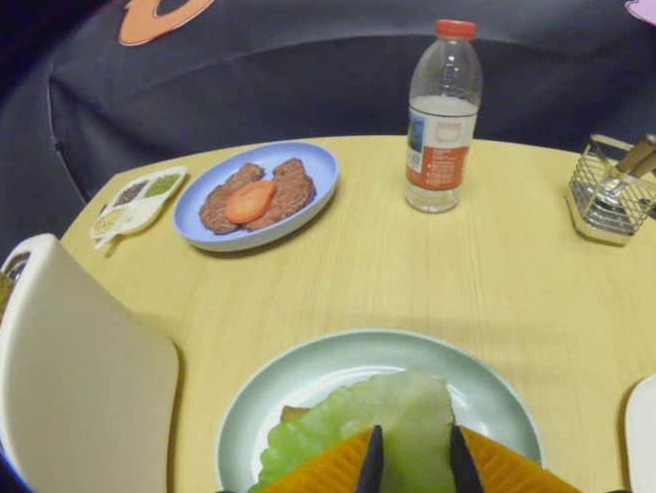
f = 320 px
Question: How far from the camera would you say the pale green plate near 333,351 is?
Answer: Seen from the camera, the pale green plate near 333,351 lies at a depth of 20.6 centimeters.

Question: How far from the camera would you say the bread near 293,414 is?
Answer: Seen from the camera, the bread near 293,414 lies at a depth of 17.7 centimeters.

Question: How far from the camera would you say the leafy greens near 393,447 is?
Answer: Seen from the camera, the leafy greens near 393,447 lies at a depth of 12.8 centimeters.

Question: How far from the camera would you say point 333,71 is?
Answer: Seen from the camera, point 333,71 lies at a depth of 52.0 centimeters.

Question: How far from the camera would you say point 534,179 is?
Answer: Seen from the camera, point 534,179 lies at a depth of 36.9 centimeters.

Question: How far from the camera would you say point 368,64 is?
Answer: Seen from the camera, point 368,64 lies at a depth of 50.0 centimeters.

